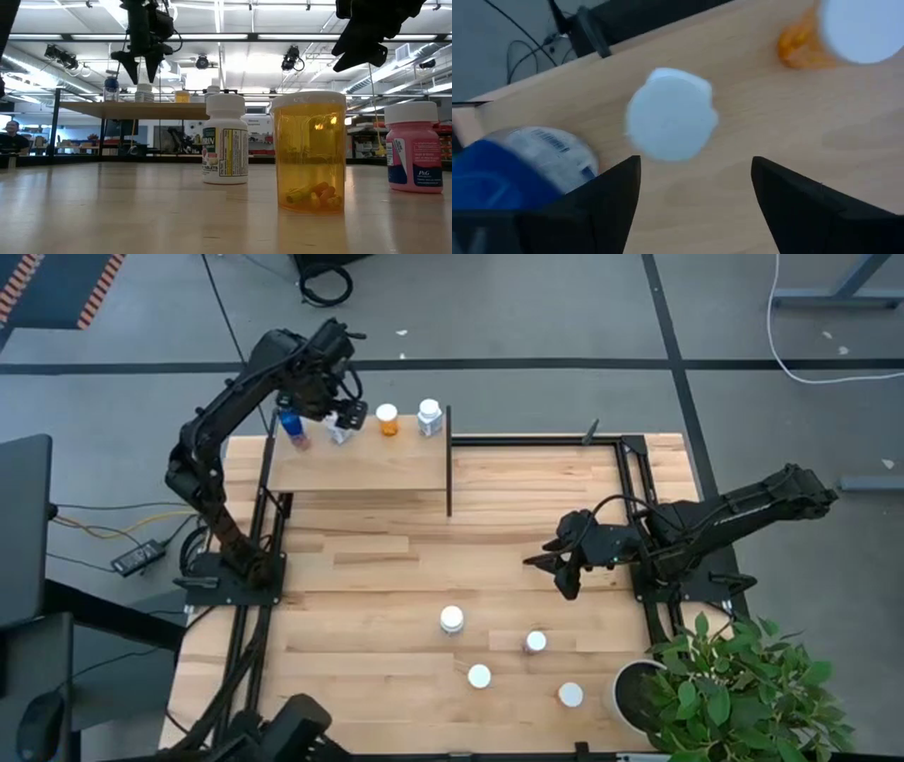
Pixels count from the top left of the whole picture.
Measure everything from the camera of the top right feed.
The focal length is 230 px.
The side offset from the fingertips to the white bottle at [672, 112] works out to 1.3 cm left.
